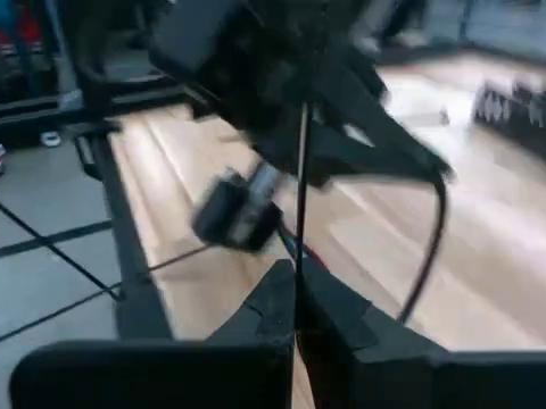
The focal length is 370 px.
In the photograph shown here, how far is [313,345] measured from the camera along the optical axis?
0.270 ft

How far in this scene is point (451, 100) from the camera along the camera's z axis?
0.550 metres

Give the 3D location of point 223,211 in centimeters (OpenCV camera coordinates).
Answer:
(-2.8, 0.4, 20.9)

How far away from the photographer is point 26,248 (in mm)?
1411

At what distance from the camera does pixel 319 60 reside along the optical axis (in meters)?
0.179

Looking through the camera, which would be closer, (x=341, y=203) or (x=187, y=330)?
(x=187, y=330)

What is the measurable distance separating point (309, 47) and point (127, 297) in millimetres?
197

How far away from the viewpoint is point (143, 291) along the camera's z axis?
0.829 ft

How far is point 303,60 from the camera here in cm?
19.2

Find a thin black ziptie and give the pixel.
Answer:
[303,170]

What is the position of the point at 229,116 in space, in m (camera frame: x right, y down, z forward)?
(-0.024, -0.048, 0.200)

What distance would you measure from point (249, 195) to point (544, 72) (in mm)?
695

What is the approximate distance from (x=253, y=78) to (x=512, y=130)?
1.202 feet

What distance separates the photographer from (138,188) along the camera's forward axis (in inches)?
14.26

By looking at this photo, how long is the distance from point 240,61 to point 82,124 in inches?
15.42

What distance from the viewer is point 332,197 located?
346mm

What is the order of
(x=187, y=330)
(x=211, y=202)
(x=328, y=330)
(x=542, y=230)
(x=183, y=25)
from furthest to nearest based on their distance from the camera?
(x=542, y=230) > (x=187, y=330) > (x=211, y=202) > (x=183, y=25) > (x=328, y=330)

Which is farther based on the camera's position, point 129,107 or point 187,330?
point 129,107
